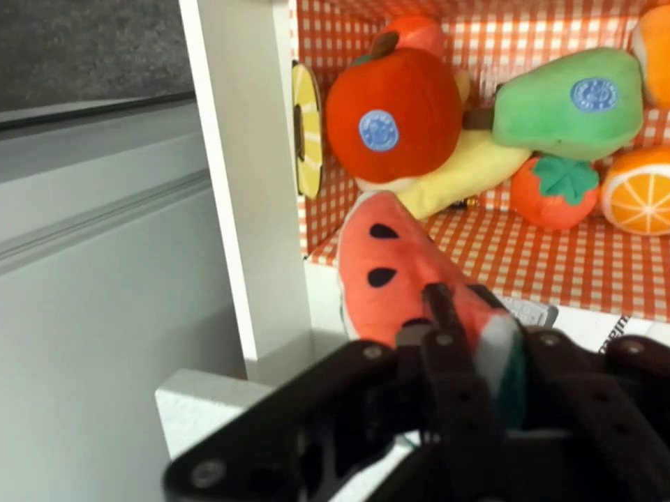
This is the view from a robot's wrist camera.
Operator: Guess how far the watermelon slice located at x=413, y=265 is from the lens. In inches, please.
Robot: about 7.4 inches
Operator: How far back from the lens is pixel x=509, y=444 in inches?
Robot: about 3.4 inches
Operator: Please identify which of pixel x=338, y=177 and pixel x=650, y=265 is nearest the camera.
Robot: pixel x=650, y=265
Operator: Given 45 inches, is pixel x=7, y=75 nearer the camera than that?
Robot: nope
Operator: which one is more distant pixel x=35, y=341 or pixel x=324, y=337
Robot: pixel x=324, y=337
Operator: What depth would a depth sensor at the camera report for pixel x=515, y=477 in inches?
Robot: about 3.0 inches
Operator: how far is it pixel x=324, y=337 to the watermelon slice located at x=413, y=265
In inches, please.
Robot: about 12.6 inches
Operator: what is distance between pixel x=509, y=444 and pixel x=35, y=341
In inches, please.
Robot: about 14.8 inches
